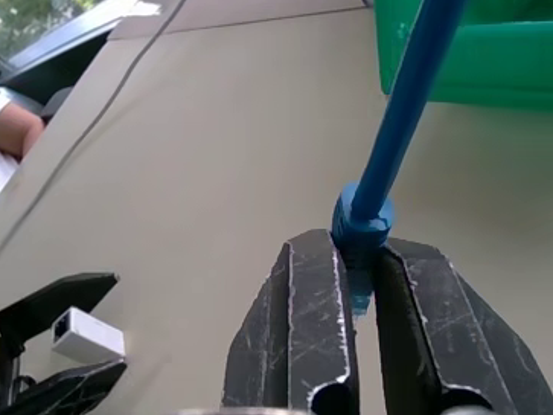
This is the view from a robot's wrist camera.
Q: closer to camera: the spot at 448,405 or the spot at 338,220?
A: Closer: the spot at 448,405
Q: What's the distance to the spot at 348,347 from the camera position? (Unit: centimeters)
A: 6.7 centimetres.
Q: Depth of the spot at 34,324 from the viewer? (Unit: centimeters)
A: Its depth is about 35.1 centimetres.
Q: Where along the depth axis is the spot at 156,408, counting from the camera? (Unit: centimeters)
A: Close to 27.2 centimetres.
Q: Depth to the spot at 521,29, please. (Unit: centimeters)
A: Around 18.5 centimetres.
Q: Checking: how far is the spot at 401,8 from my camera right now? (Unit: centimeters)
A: Around 22.7 centimetres.
